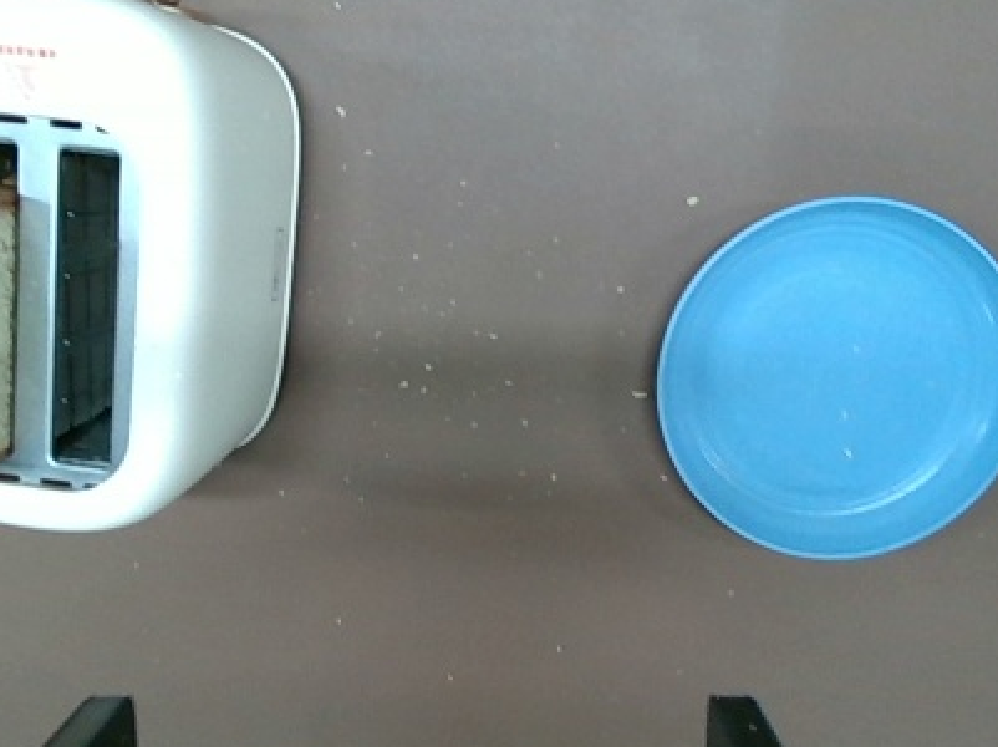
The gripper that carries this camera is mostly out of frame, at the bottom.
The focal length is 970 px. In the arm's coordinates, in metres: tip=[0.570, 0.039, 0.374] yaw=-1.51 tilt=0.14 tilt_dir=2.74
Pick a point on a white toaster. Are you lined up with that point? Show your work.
White toaster: pixel (180, 280)
Where the gripper would land: (510, 318)
Offset right in the picture: about -0.124 m
Offset up in the picture: about 0.045 m
Picture right, in the arm's axes = (cos(yaw), sin(yaw)) = (cos(-1.51), sin(-1.51)) = (0.061, -0.998)
Picture up, in the arm's axes = (-sin(yaw), cos(yaw)) = (0.998, 0.061)
Move = offset right * picture right + offset up * picture up = -0.124 * (0.061, -0.998) + 0.045 * (0.998, 0.061) = (0.037, 0.126) m
New position = tip + move = (0.570, 0.039) + (0.037, 0.126) = (0.607, 0.165) m
Distance to move = sqrt(0.037^2 + 0.126^2) = 0.131 m
Lined up (within 0.02 m)? 0.131 >= 0.02, so no
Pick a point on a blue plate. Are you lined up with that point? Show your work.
Blue plate: pixel (847, 374)
Where the gripper would land: (510, 318)
Offset right in the picture: about 0.185 m
Offset up in the picture: about -0.032 m
Picture right, in the arm's axes = (cos(yaw), sin(yaw)) = (cos(-1.51), sin(-1.51)) = (0.061, -0.998)
Picture up, in the arm's axes = (-sin(yaw), cos(yaw)) = (0.998, 0.061)
Move = offset right * picture right + offset up * picture up = 0.185 * (0.061, -0.998) + (-0.032) * (0.998, 0.061) = (-0.021, -0.187) m
New position = tip + move = (0.570, 0.039) + (-0.021, -0.187) = (0.549, -0.148) m
Distance to move = sqrt((-0.021)^2 + (-0.187)^2) = 0.188 m
Lined up (within 0.02 m)? 0.188 >= 0.02, so no
